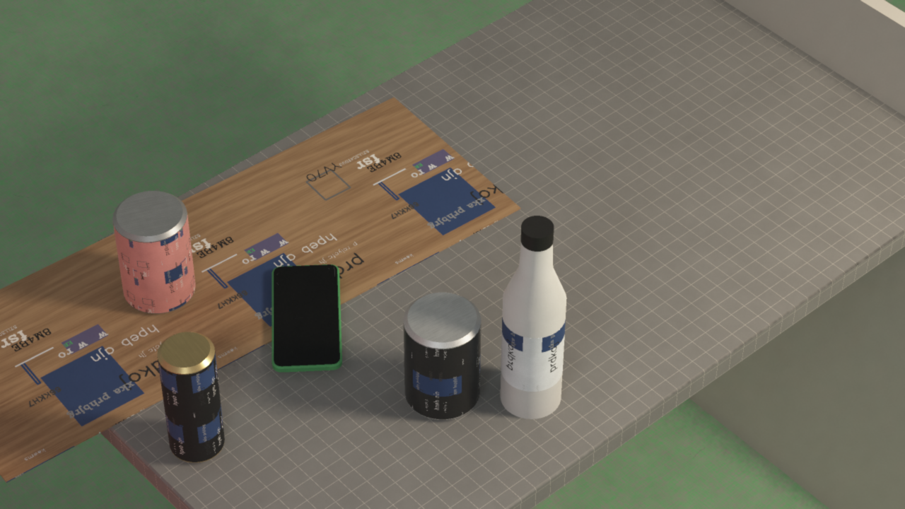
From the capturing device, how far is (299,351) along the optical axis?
2.164 metres

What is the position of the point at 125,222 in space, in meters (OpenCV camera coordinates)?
(-0.324, -0.032, 2.150)

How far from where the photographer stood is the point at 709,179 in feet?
7.744

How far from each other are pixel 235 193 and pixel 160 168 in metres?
1.089

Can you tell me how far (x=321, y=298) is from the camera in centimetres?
221.7

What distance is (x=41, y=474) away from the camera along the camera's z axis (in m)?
2.963

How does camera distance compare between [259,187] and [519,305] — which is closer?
[519,305]

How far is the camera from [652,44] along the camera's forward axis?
2.526 m

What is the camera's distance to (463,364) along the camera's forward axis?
81.12 inches

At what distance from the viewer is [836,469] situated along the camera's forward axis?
9.411ft

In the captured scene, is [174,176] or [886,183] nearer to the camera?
[886,183]

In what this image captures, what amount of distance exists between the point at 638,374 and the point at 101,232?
4.466ft

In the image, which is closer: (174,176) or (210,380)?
(210,380)

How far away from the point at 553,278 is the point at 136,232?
0.427 m

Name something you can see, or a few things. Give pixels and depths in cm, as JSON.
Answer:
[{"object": "bottle", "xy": [533, 327], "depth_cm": 202.4}]

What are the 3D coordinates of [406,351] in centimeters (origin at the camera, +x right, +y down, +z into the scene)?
(-4.4, 9.3, 207.1)

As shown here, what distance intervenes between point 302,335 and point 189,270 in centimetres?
13.5

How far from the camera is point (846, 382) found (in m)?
2.759
